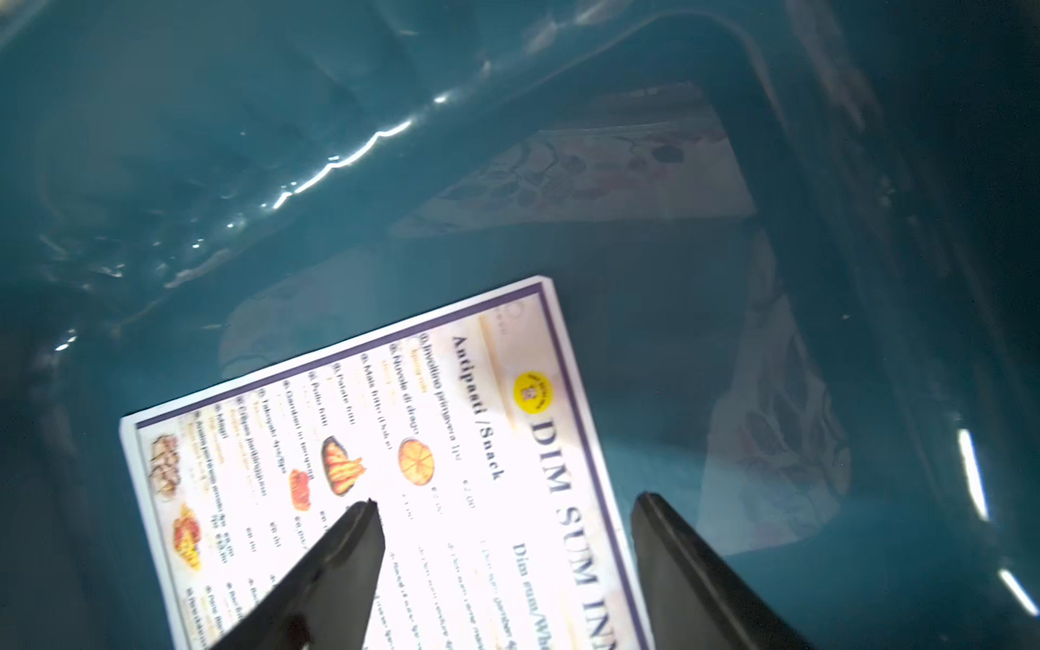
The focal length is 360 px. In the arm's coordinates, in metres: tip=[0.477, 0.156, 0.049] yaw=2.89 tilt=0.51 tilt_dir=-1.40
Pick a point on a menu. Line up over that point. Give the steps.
Menu: at (435, 418)
Going straight down, the gripper lands at: (529, 469)
Offset right in the picture ≈ -0.035 m
Offset up in the picture ≈ 0.015 m
Picture right, in the arm's axes = (cos(yaw), sin(yaw)) = (cos(2.89), sin(2.89)) = (-0.969, 0.249)
Picture up, in the arm's axes = (-sin(yaw), cos(yaw)) = (-0.249, -0.969)
Move = offset right · picture right + offset up · picture up = -0.035 · (-0.969, 0.249) + 0.015 · (-0.249, -0.969) = (0.030, -0.023) m
New position = tip + move = (0.477, 0.156) + (0.030, -0.023) = (0.507, 0.133) m
Distance to move = √(0.030² + (-0.023)²) = 0.038 m
Lined up already (within 0.02 m)? 0.038 ≥ 0.02, so no
